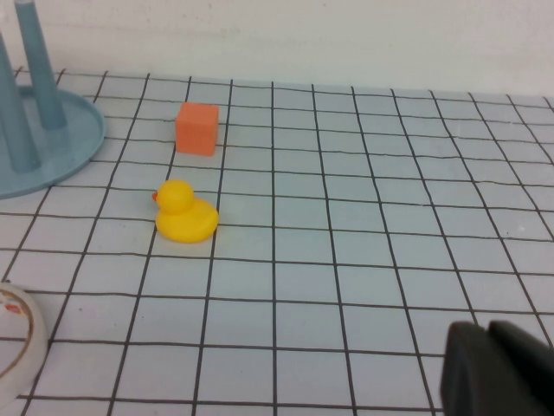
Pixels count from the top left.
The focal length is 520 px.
- open gripper how much for the duck?
Options: 0.08 metres | 0.05 metres
- 0.05 metres
- Can you estimate how wide the orange cube actually is? No need to be exact.
- 0.04 metres
- Which lies at a shorter distance from the camera: the duck or the tape roll?
Options: the duck | the tape roll
- the tape roll
